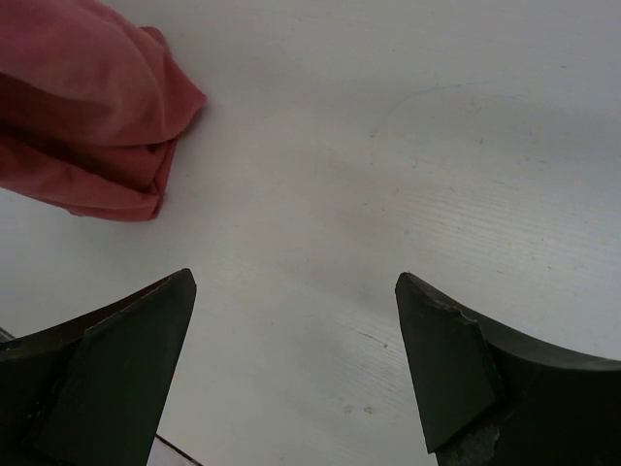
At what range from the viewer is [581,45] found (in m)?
0.244

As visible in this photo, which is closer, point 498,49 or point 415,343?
point 415,343

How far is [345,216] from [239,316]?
120 mm

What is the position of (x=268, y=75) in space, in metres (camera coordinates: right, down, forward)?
(-0.036, -0.139, 0.323)

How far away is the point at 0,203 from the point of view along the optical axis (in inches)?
16.92

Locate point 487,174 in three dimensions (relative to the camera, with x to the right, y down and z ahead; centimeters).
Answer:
(12.1, -4.4, 25.8)

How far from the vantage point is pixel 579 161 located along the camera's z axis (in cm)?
24.0

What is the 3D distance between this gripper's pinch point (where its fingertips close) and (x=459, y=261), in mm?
155

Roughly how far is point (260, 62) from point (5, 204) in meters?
0.339

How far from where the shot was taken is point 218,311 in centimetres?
32.1

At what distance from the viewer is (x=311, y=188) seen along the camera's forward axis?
0.301 metres

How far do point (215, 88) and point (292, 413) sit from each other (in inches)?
11.13

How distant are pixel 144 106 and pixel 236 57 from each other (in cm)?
9.7

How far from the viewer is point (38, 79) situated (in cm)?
22.6

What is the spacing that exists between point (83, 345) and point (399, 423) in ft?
0.790

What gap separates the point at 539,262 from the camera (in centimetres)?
24.3

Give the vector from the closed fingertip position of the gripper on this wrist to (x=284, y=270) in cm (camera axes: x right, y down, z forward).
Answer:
(-1.4, 0.9, 15.4)

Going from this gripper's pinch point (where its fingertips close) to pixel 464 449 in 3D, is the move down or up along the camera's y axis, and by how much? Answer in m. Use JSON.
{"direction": "down", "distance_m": 0.034}

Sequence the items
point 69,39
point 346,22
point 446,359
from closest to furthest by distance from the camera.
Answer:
point 446,359, point 69,39, point 346,22

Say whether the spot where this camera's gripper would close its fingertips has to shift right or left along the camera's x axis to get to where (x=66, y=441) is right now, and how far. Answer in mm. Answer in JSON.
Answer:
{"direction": "left", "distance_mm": 42}

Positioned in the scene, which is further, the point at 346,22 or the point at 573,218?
the point at 346,22

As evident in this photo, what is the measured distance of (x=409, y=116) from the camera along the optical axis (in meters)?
0.279

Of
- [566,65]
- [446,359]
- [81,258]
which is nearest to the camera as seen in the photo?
[446,359]

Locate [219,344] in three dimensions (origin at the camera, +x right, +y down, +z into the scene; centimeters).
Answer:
(-7.6, 8.8, 31.8)

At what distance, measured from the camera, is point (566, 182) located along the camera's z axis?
24.2 centimetres

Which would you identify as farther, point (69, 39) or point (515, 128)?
point (515, 128)

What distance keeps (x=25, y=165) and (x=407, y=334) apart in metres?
0.276
